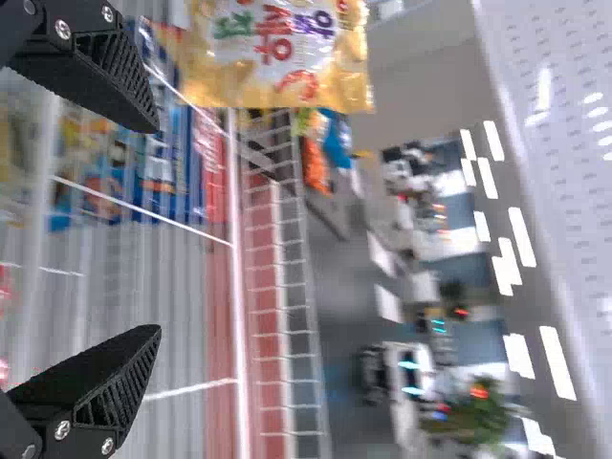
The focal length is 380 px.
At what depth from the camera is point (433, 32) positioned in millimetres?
1769

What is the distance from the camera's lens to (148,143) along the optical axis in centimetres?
45.2

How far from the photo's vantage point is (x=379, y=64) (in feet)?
6.282

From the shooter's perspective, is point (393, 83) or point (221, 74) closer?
point (221, 74)

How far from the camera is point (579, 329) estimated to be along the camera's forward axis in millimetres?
331

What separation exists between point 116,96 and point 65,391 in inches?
3.61

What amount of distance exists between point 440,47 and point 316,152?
37.90 inches

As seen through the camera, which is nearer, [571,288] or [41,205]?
[41,205]

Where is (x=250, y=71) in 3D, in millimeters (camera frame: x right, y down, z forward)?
(-73, -190, 456)

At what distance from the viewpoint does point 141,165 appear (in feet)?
1.467

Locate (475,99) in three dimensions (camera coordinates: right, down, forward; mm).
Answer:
(915, -707, 2072)

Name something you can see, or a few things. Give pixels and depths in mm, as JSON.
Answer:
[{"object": "yellow bag", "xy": [277, 57], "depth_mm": 459}]

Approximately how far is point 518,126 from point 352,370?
400.7cm

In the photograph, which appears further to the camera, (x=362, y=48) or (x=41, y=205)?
(x=362, y=48)

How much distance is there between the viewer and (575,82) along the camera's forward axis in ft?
1.256

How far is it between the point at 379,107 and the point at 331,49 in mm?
1774

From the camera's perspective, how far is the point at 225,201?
0.514 meters

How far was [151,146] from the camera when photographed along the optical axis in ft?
1.488
